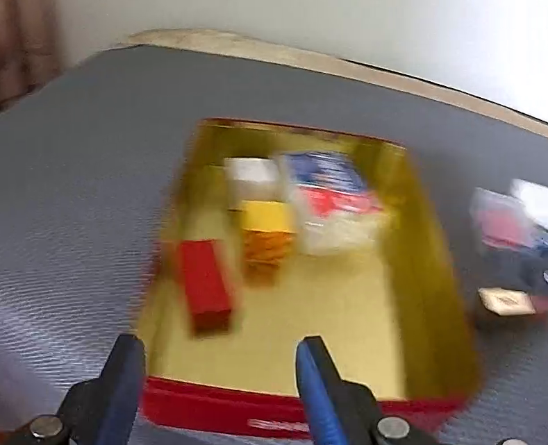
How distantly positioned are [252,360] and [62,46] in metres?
0.83

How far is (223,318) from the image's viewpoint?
0.25m

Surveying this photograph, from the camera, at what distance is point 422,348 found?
9.91 inches

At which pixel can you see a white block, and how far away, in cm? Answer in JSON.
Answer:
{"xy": [251, 173], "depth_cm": 32.1}

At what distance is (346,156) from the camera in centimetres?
36.2

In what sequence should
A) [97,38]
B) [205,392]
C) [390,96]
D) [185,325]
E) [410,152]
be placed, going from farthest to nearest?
[97,38]
[390,96]
[410,152]
[185,325]
[205,392]

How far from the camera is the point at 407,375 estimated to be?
0.24 metres

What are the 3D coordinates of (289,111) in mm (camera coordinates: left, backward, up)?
(-20, -485, 129)

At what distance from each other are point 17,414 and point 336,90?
0.55 m

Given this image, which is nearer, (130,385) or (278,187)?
(130,385)

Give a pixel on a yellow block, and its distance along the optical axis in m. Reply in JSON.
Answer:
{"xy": [265, 231], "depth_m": 0.278}

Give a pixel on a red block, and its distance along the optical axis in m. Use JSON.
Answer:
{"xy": [204, 284], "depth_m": 0.256}

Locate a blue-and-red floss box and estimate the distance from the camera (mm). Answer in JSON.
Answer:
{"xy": [331, 196], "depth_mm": 309}

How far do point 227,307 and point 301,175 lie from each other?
0.12 metres

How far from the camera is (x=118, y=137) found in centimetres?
40.6

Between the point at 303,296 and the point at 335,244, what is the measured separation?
0.147 feet

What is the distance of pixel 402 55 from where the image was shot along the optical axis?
62.3 centimetres

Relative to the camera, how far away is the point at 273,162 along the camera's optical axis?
1.132ft

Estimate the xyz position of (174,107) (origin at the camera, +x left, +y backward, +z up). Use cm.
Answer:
(11.1, -46.5, 13.2)

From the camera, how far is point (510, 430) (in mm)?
215

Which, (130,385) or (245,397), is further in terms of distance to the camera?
(245,397)
